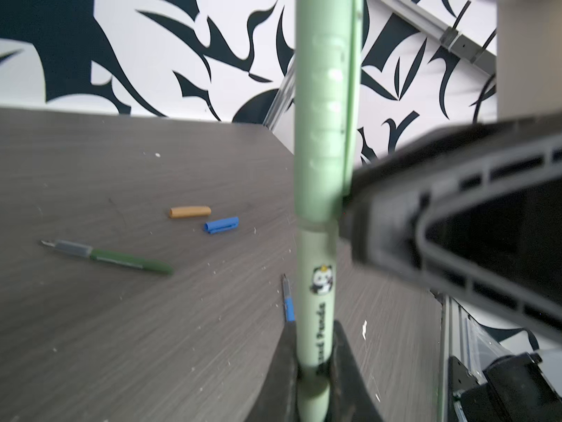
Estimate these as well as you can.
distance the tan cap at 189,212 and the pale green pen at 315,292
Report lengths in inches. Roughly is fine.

Straight line: 14 in.

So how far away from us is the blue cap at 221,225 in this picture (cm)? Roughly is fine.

The camera is 39 cm from the blue cap at 221,225.

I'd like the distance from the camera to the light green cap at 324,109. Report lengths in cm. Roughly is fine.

That's 5 cm.

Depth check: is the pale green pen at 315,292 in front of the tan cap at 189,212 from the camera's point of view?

yes

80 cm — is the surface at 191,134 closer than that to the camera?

yes

